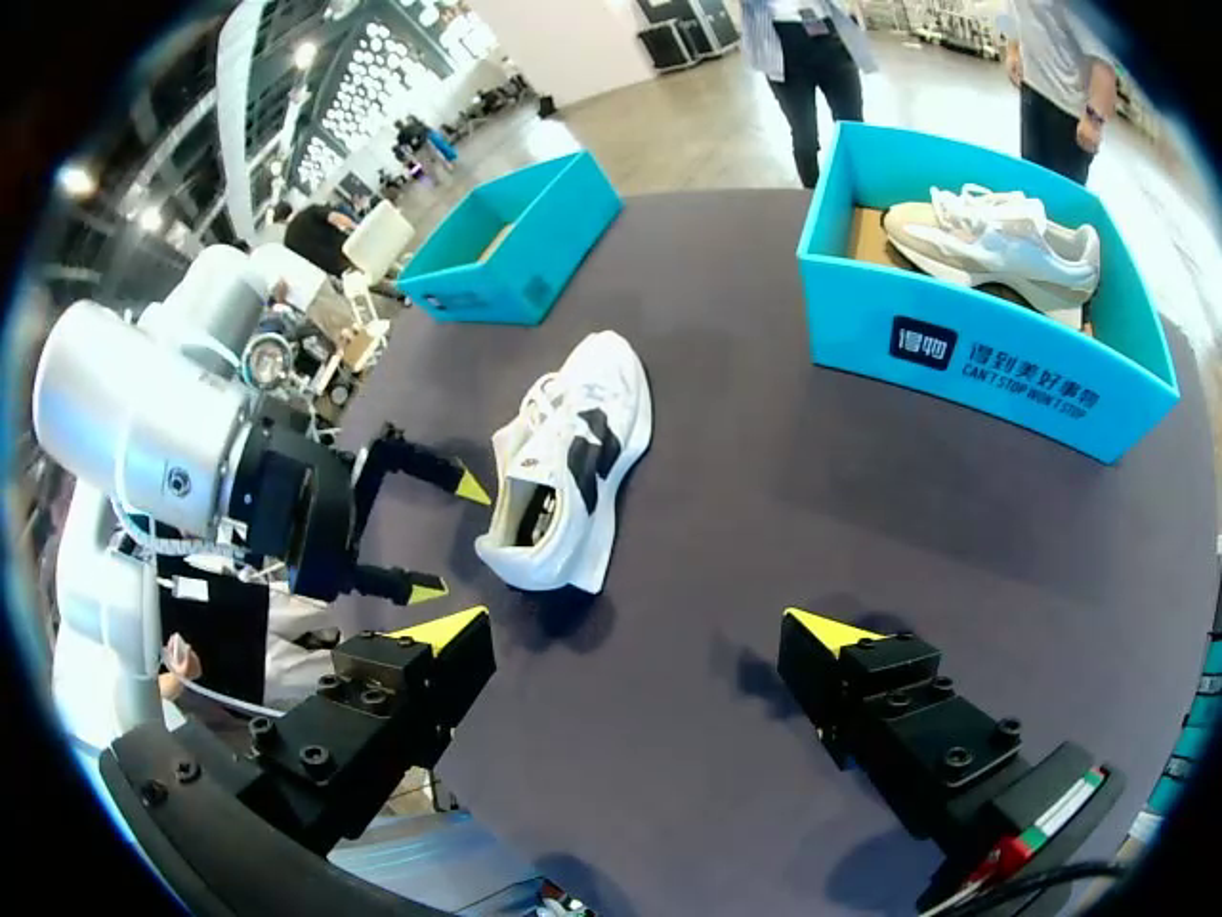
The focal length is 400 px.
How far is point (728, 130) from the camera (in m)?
2.122
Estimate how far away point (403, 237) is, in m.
1.959
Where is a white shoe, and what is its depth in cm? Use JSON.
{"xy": [564, 459], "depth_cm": 34.1}
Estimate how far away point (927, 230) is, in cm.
28.6
